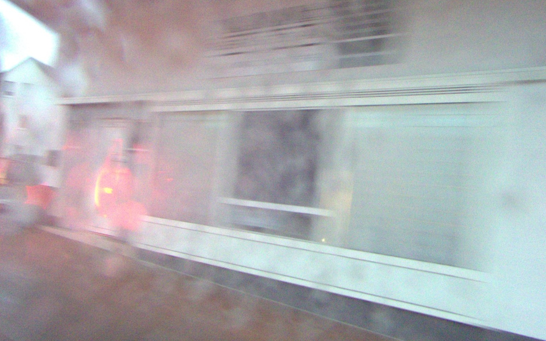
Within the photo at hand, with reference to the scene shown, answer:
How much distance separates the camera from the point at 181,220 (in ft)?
18.0

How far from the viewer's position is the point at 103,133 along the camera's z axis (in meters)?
7.09

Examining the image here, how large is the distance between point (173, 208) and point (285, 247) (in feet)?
6.80

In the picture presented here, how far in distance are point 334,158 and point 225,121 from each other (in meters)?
1.82

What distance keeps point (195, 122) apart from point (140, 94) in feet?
5.11

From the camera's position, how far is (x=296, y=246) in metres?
4.48

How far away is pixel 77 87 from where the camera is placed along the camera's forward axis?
7.61m

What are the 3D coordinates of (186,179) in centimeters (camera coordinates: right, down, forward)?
(-132, 14, 560)

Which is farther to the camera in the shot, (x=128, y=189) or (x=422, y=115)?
(x=128, y=189)

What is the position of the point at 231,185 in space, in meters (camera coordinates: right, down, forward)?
(-0.58, 0.21, 5.13)

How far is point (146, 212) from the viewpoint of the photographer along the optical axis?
19.5 ft

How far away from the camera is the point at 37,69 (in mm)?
36676

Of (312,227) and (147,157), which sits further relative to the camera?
(147,157)

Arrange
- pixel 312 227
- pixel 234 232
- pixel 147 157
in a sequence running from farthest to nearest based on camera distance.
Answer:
pixel 147 157 > pixel 234 232 > pixel 312 227

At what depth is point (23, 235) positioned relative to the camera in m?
6.87

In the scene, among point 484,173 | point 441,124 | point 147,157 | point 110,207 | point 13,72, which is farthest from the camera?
point 13,72

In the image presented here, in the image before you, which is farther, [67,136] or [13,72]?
[13,72]

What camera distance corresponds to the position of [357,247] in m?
4.08

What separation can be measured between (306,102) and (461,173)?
6.63 feet

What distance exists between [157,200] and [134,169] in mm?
877

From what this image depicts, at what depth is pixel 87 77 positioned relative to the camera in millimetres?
7496

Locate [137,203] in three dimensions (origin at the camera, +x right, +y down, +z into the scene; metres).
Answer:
(-2.29, 0.54, 6.21)

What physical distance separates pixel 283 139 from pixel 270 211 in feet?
3.13
